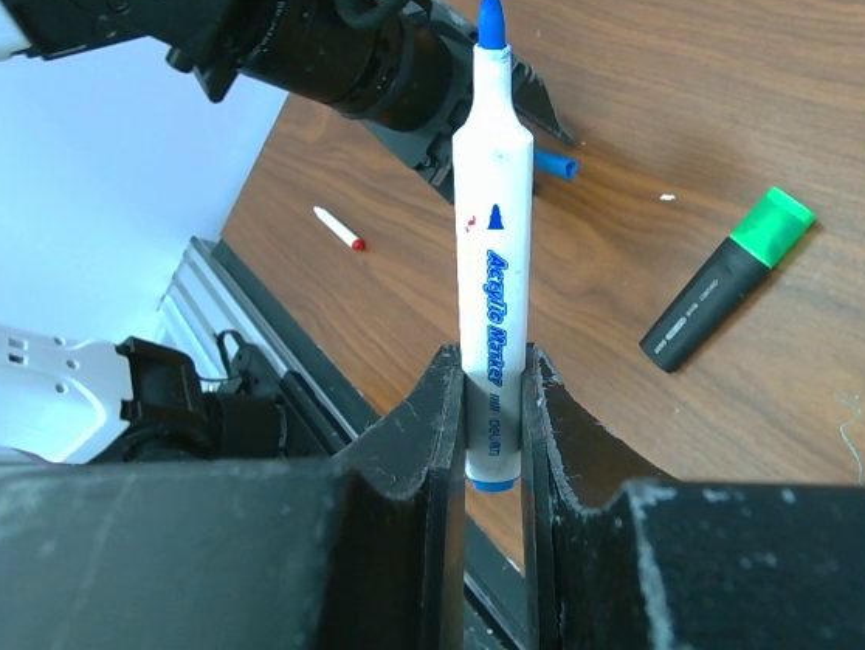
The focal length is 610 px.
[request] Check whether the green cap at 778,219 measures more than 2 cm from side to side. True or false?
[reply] True
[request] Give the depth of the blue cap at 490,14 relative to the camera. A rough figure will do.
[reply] 0.09 m.
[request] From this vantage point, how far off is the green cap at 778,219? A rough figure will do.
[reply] Estimated at 0.29 m.
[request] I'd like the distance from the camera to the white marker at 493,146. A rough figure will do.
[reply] Maybe 0.09 m.
